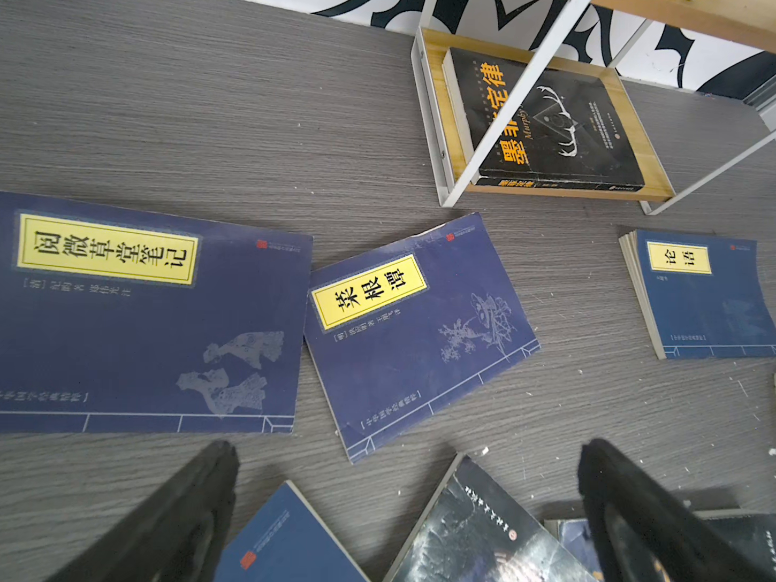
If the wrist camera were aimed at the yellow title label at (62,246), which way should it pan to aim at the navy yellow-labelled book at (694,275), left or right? right
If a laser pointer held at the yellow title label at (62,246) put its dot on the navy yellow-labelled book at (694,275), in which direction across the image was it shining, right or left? right
